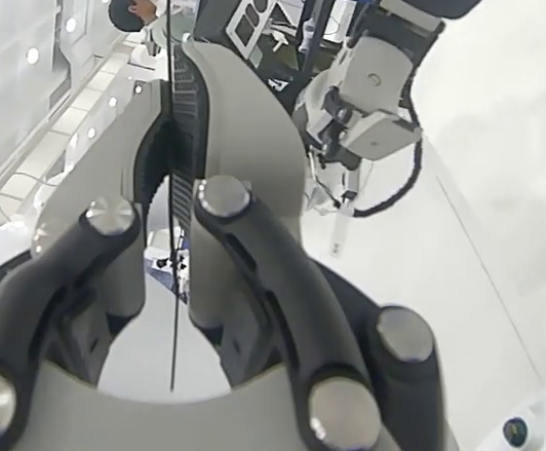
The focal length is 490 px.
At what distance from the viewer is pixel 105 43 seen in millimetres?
6824

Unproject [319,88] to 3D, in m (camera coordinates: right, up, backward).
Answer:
(0.035, 0.089, -0.333)

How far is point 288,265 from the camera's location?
0.275ft

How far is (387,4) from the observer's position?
0.308 m

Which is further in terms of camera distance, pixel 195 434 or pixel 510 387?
pixel 510 387

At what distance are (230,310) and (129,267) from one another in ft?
0.065

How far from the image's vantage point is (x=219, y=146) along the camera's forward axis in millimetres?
104

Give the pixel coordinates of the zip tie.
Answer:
(177, 314)

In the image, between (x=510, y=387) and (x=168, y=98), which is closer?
(x=168, y=98)

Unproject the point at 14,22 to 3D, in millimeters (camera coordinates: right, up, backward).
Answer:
(-2967, 2308, -5065)

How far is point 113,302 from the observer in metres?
0.091

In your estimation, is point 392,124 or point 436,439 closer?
point 436,439

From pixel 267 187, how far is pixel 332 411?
0.048 metres

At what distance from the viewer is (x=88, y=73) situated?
266.80 inches

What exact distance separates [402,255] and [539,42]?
207.1 centimetres

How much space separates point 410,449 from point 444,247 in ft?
7.314

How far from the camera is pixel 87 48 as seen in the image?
6582mm

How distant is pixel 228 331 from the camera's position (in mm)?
100
